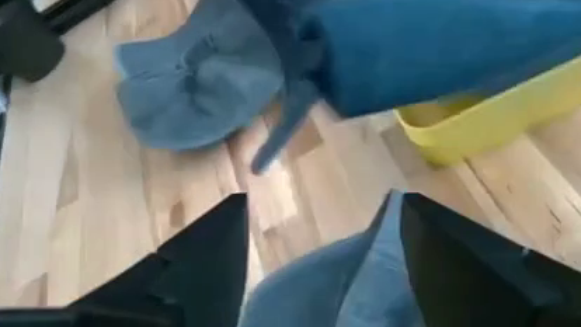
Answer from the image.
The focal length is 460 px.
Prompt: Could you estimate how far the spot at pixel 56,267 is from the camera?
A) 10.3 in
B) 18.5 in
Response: B

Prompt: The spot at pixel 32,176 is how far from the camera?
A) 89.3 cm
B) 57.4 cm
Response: B

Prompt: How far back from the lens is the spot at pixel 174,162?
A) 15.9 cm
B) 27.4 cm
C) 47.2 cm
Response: C

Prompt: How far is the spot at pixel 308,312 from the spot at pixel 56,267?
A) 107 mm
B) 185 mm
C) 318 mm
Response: C

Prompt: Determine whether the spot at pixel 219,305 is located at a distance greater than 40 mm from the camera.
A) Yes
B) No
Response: A

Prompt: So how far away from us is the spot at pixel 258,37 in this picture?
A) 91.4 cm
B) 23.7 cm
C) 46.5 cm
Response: C

